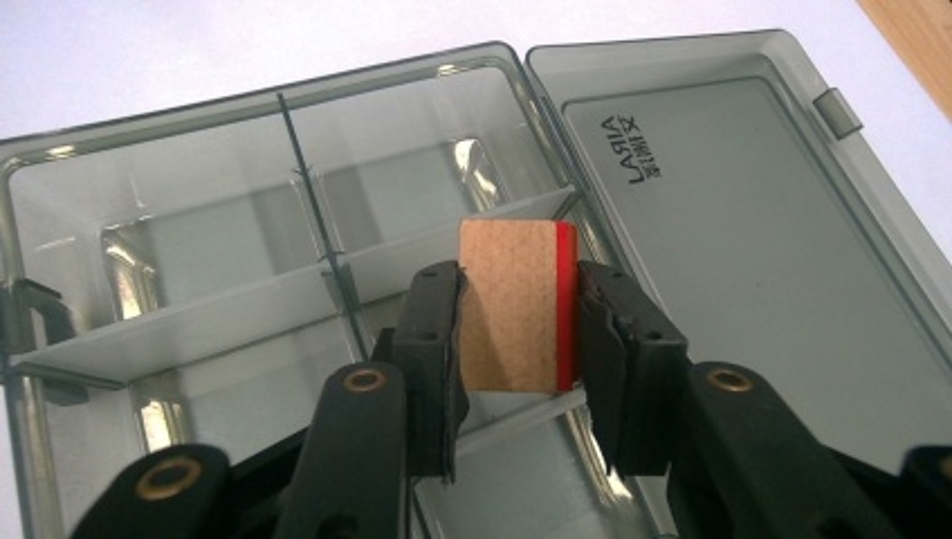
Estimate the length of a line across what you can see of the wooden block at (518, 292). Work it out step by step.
Actual size ≈ 3.1 cm
Edge pixels: (518, 218), (518, 391)
Size in pixels = 391 − 218 = 173 px
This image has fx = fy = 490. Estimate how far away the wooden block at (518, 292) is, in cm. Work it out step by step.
Depth = focal length × actual size ÷ size in pixels = 490 × 3.1 ÷ 173 = 8.8 cm
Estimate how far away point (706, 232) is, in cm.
16.7
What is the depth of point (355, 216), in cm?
15.8
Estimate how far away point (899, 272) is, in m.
0.179
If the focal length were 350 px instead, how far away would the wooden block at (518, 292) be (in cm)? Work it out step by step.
Depth = focal length × actual size ÷ size in pixels = 350 × 3.1 ÷ 173 = 6.3 cm
